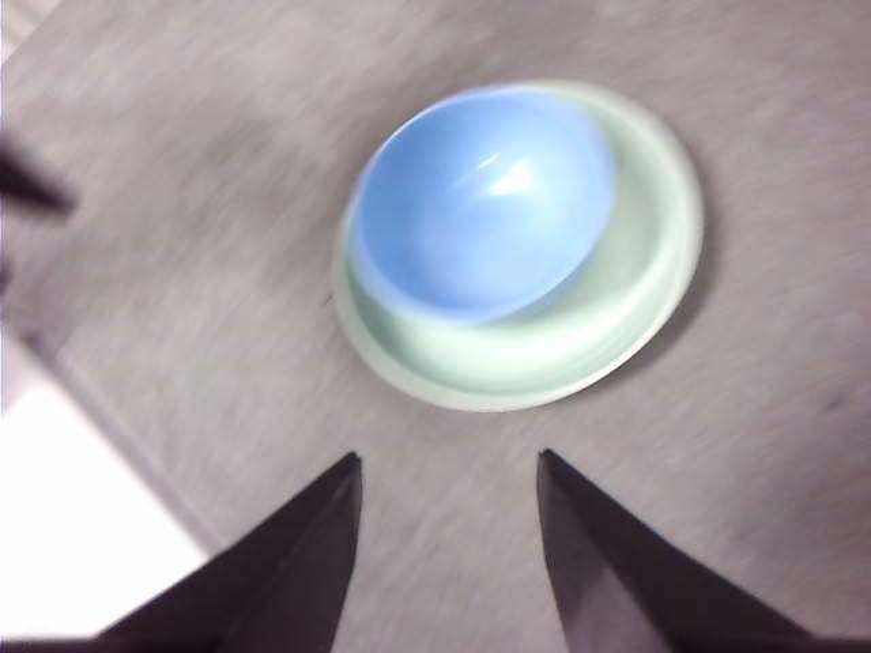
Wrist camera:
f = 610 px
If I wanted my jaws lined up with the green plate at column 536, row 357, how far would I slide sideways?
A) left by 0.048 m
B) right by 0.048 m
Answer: B
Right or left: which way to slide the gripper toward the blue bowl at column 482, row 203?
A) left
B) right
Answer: B
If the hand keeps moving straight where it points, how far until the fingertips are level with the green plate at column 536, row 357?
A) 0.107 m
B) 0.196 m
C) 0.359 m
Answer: B
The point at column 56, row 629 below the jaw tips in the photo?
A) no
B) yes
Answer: B
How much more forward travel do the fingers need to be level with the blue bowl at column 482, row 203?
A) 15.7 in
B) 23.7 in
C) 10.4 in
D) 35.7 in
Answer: C
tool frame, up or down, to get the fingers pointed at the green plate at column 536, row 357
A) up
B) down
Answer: B
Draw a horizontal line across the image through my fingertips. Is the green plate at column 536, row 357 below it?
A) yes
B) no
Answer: B
